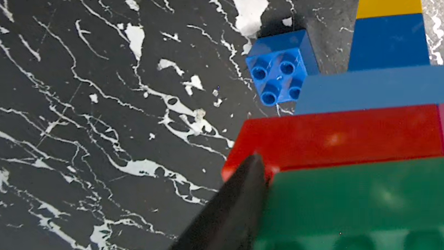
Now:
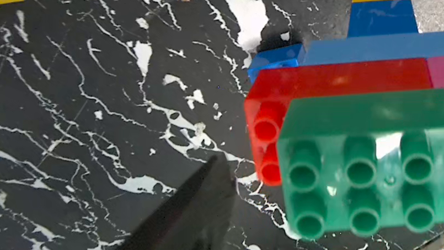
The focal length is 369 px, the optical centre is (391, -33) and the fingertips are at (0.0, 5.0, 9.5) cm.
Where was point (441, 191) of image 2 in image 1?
out of view
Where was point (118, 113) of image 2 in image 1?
[114, 97]
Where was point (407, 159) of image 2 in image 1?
out of view
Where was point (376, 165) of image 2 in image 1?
out of view
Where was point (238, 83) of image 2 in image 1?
[238, 69]
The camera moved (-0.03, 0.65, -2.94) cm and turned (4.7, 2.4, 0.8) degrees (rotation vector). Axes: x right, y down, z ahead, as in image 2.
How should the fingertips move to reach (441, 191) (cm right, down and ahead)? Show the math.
Match in image 1: out of view, so can't triangulate
Estimated depth: about 10.6 cm
Right of the camera: about 1.4 cm
Down from the camera: about 6.0 cm
From the fingertips = (right, down, depth) - fingertips = (1.4, 6.0, 10.6) - (0.0, 5.0, 9.5) = (1.4, 1.0, 1.1) cm
Is that point where the fingertips would close? maybe
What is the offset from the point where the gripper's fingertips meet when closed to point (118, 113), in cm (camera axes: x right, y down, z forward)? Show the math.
Match in image 1: (114, 97)
Lens distortion: small
With the camera's turn undone = (114, 97) rotated by (-4.7, -2.4, -0.8) degrees = (81, 142)
Parallax in x = 81 - 118 = -37 px
Pixels from centre = 81 - 391 = -310 px
Depth = (focal length * move right - pixels from centre * move ahead) / parallax = (369 * (-0.03) - (-310) * (-2.94)) / (-37) = (-11.07 - 911.4) / (-37) = -922.47 / (-37) = 24.9 cm
Right of the camera: about -18.4 cm
Down from the camera: about 9.2 cm
From the fingertips = (right, down, depth) - fingertips = (-18.4, 9.2, 24.9) - (0.0, 5.0, 9.5) = (-18.4, 4.2, 15.4) cm
Is that point where the fingertips would close? no
